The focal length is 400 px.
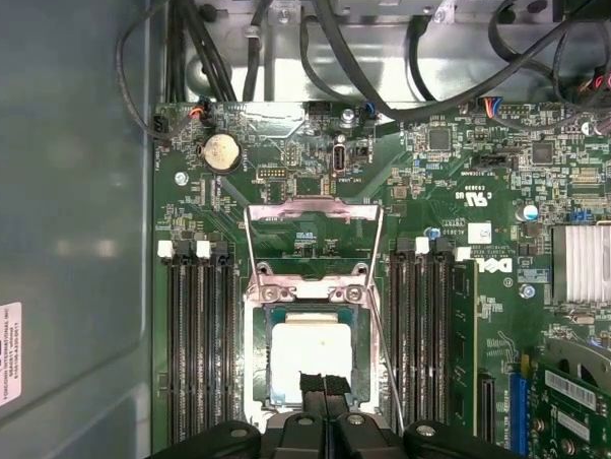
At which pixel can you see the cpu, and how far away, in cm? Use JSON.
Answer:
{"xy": [308, 354], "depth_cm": 21.8}

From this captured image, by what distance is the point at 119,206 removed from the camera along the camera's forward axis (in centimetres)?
19.6

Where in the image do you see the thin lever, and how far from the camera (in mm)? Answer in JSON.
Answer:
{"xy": [388, 365], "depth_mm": 223}

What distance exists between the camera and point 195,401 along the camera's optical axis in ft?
0.73

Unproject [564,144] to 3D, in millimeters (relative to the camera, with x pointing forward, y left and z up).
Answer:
(230, -148, 48)

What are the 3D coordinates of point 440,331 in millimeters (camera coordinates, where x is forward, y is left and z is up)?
(224, -76, -57)

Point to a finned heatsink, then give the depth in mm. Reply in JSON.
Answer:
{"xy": [590, 259], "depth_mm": 218}

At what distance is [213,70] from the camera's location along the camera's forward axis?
0.24m

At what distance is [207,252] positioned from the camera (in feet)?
0.69

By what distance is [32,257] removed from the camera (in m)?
0.13

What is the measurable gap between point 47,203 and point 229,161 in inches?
4.00

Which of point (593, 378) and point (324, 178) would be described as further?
point (324, 178)

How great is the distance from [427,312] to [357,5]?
0.515 feet

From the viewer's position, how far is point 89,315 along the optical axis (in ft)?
0.55

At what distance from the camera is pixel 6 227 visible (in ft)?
0.40

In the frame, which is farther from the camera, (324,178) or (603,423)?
(324,178)

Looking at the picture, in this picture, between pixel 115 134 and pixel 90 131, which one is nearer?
pixel 90 131

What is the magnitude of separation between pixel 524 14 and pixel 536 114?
0.07 m

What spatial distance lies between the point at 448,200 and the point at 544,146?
0.207 ft

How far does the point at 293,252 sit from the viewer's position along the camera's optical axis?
0.751 ft
